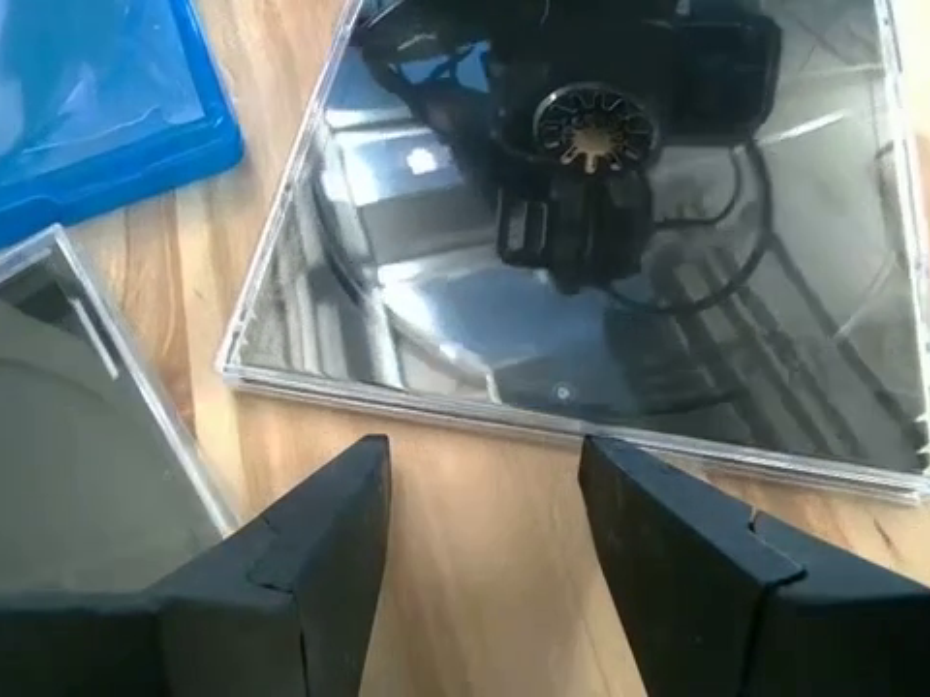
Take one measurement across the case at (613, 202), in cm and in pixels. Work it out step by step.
Actual size ≈ 14.9 cm
Edges: (295, 150), (928, 255)
Size in pixels = √((928 − 295)² + (255 − 150)²) = 642 px
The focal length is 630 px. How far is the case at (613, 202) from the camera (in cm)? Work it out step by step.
Depth = focal length × actual size / size in pixels = 630 × 14.9 / 642 = 14.6 cm
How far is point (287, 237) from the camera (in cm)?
14.9
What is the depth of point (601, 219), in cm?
14.6
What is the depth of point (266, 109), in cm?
16.7
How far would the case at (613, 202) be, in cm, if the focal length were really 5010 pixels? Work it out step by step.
Depth = focal length × actual size / size in pixels = 5010 × 14.9 / 642 = 116.3 cm
